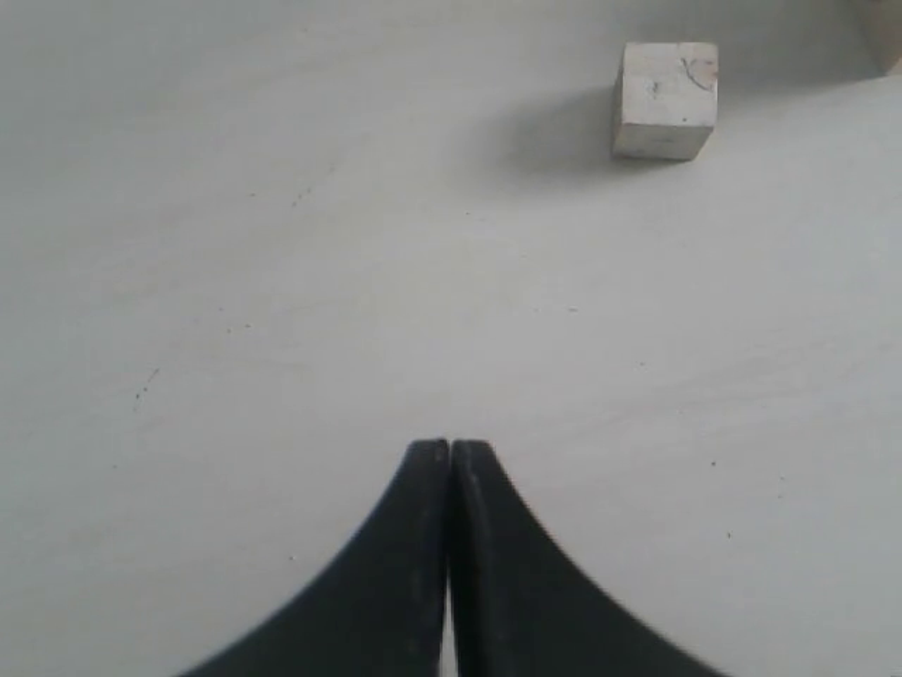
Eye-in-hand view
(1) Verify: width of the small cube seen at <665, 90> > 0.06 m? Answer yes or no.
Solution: no
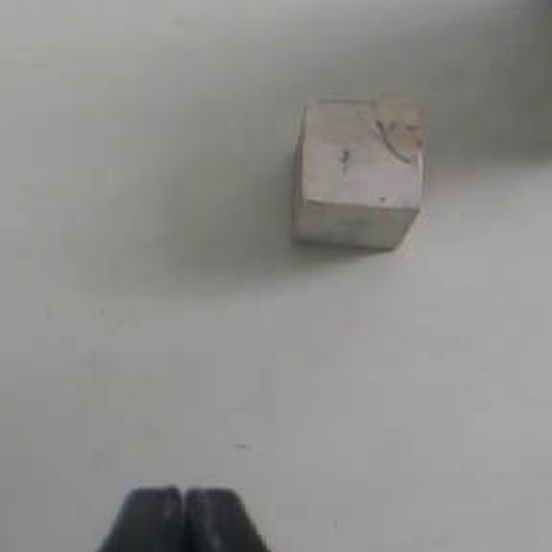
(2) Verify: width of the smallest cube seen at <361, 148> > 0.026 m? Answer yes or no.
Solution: yes
